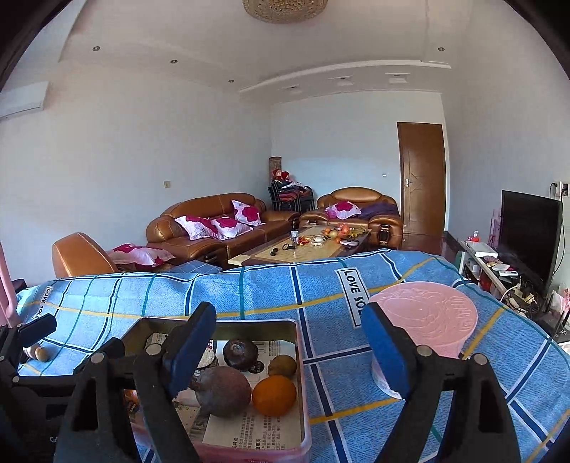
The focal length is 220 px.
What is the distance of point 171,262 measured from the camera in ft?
5.632

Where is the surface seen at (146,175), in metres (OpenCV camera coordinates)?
(-1.686, -0.844, 2.138)

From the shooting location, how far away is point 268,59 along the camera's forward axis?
2.326 meters

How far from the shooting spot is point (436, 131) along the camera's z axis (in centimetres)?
295.9

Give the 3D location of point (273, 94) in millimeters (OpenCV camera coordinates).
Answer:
(-275, -2960, 3556)

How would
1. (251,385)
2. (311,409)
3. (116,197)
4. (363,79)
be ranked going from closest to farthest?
(311,409) → (251,385) → (116,197) → (363,79)

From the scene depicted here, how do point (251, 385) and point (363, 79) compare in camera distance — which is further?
point (363, 79)

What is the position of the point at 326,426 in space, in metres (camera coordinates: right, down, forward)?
(0.033, 0.154, 0.137)

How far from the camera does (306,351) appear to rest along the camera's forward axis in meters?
0.234

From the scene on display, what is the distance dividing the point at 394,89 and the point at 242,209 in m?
3.650

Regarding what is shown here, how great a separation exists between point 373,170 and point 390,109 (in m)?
1.306

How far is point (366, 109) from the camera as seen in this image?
3.403 m

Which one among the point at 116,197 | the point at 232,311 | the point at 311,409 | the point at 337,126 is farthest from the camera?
the point at 337,126

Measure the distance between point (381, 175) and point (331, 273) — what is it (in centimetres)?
396.6

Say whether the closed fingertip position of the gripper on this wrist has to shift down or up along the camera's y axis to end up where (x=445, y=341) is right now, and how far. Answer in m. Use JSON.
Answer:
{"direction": "down", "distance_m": 0.033}

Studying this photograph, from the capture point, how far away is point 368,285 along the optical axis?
0.295 metres

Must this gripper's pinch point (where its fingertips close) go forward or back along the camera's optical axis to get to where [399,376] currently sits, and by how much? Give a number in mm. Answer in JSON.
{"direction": "back", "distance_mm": 65}

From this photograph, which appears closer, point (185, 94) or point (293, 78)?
point (185, 94)

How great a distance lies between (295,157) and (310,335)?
14.532ft

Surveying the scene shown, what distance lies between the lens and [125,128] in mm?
1737

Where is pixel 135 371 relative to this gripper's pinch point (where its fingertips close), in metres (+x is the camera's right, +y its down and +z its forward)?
(-0.055, 0.008, -0.075)

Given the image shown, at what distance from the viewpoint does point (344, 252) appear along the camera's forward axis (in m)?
1.553

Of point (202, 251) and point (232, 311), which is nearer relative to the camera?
point (232, 311)

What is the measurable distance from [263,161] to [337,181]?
1525 millimetres

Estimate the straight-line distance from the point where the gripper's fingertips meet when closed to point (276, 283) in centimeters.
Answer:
17.9

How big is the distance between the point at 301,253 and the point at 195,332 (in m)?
1.488

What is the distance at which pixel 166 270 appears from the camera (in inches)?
52.52
